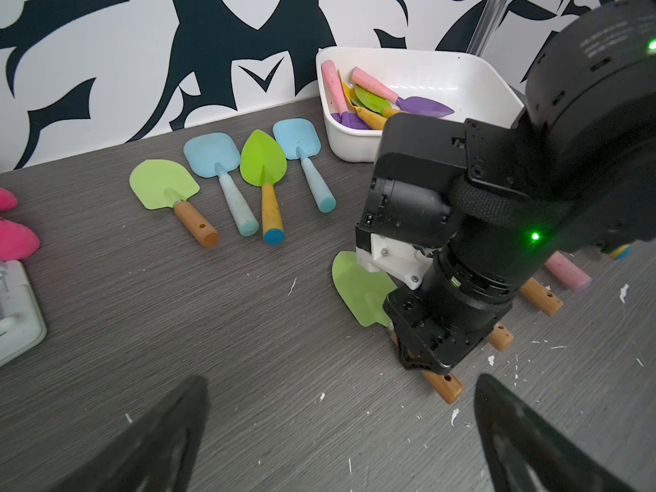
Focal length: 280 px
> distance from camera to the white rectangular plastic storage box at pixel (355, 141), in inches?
15.7 inches.
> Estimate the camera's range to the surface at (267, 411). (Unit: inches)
10.6 inches.
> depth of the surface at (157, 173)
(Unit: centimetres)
39.8 centimetres.
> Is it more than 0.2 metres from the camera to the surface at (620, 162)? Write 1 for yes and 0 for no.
0
